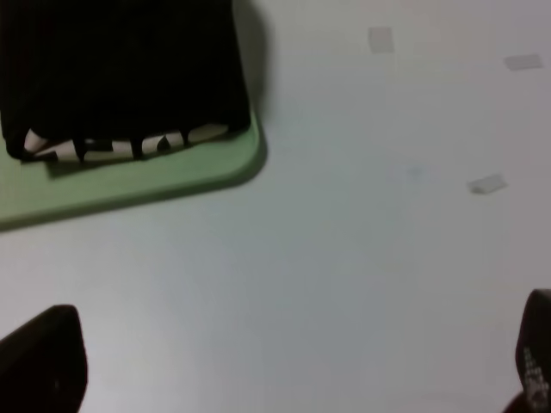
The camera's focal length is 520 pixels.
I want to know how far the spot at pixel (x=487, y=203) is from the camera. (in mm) 394 mm.
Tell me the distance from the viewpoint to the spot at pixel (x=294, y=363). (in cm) 34.5 cm.
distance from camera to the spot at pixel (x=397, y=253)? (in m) 0.378 m.
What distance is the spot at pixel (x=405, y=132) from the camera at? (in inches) 16.7 in.
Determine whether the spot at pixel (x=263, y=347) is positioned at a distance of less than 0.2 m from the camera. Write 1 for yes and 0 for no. 0
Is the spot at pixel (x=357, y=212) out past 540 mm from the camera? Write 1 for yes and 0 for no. 0
